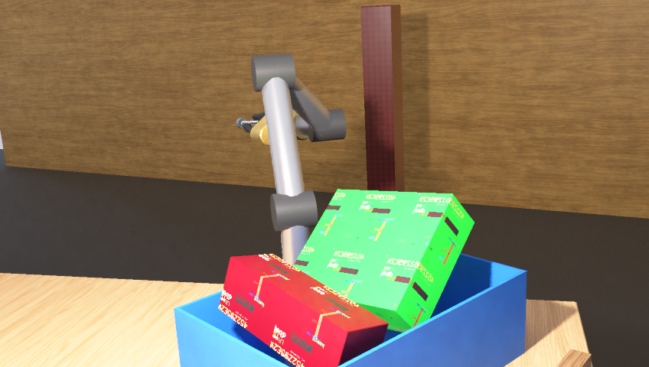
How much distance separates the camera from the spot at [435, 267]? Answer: 32.8 inches
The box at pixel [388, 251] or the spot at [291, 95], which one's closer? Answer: the box at pixel [388, 251]
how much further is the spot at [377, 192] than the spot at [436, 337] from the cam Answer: 6.1 inches
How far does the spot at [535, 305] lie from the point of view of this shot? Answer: 42.6 inches
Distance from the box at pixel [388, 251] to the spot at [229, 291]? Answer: 8.0 inches
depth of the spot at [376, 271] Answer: 33.4 inches
